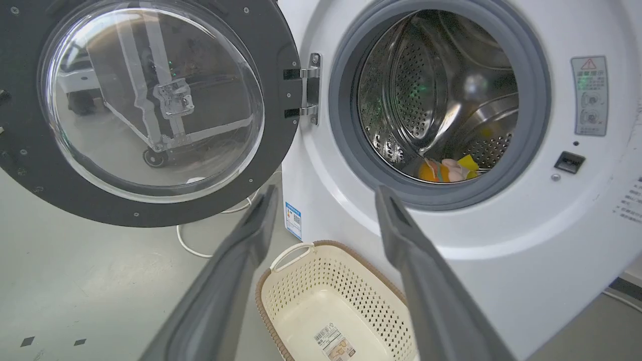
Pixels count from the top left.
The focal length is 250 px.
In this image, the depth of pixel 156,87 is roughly 12.9 in.
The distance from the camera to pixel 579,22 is 8.9 in.
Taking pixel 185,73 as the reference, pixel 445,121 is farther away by 14.9 in.
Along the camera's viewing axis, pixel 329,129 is 20.6 in out.
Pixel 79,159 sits 12.7 in from the camera.
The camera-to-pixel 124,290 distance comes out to 24.8 in.
